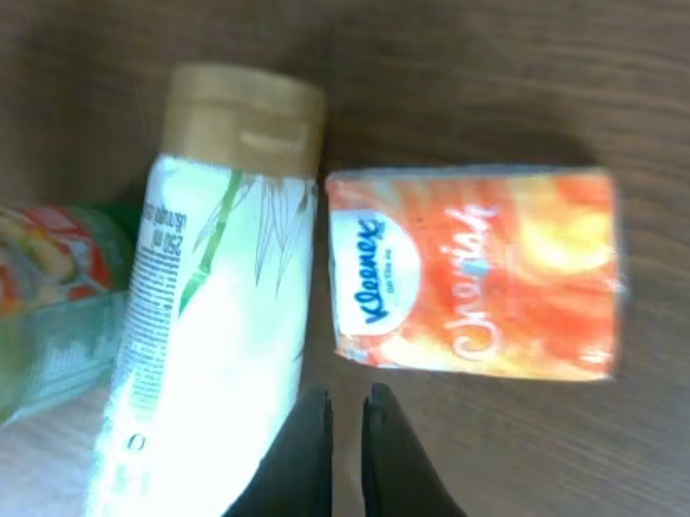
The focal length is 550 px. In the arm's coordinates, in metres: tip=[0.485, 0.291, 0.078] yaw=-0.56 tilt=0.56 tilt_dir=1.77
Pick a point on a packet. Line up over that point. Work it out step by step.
Packet: at (476, 276)
Going straight down, the gripper lands at: (417, 343)
Offset right in the image ≈ 0.014 m
Offset up in the image ≈ 0.018 m
Image right, in the arm's axes = (cos(yaw), sin(yaw)) = (cos(-0.56), sin(-0.56)) = (0.847, -0.531)
Image up, in the arm's axes = (-sin(yaw), cos(yaw)) = (0.531, 0.847)
Move = offset right × image right + offset up × image up = 0.014 × (0.847, -0.531) + 0.018 × (0.531, 0.847) = (0.021, 0.008) m
New position = tip + move = (0.485, 0.291) + (0.021, 0.008) = (0.506, 0.299) m
Distance to move = √(0.021² + 0.008²) = 0.022 m
Lined up before moving (within 0.02 m)? 0.022 ≥ 0.02, so no
